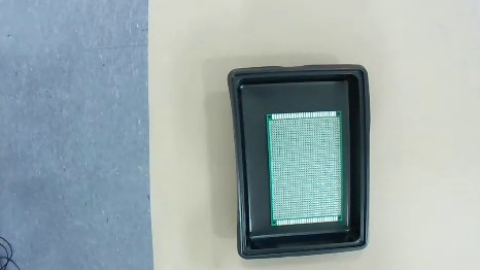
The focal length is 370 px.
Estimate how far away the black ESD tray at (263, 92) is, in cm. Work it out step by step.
Actual span: about 18.9 cm
Edges: (297, 67), (305, 254)
Apparent span = sqrt((305 - 297)^2 + (254 - 67)^2) = 187 px
Distance = focal length * actual span / apparent span = 370 * 18.9 / 187 = 37.4 cm
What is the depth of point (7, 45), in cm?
122.2
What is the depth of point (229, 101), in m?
0.374
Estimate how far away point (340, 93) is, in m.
0.362
